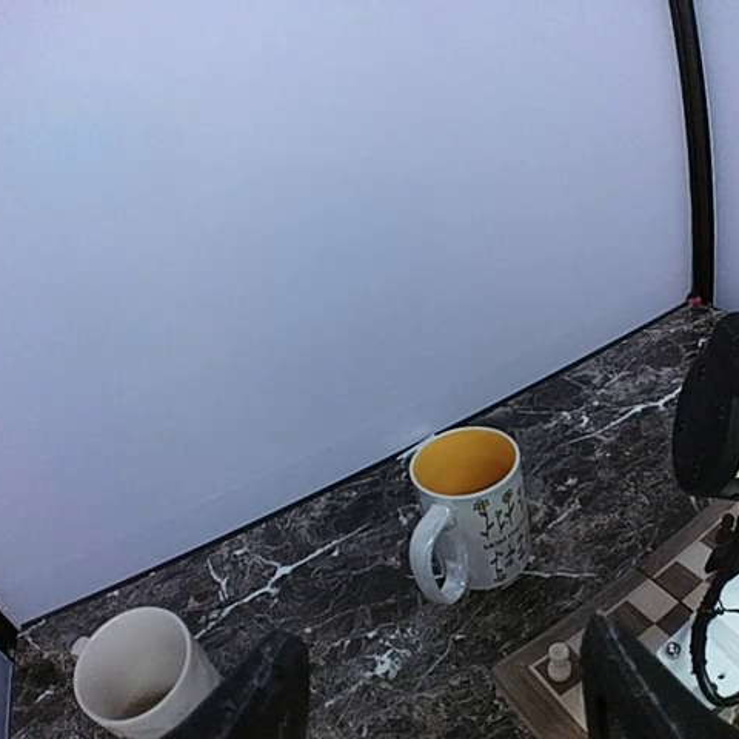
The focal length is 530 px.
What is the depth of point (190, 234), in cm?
45.5
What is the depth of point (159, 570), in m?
0.526
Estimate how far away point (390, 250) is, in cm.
56.6
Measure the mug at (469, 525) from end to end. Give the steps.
True size ≈ 14.2 cm
Opposite edges: (469, 427), (469, 591)
Size in pixels = 591 - 427 = 164 px
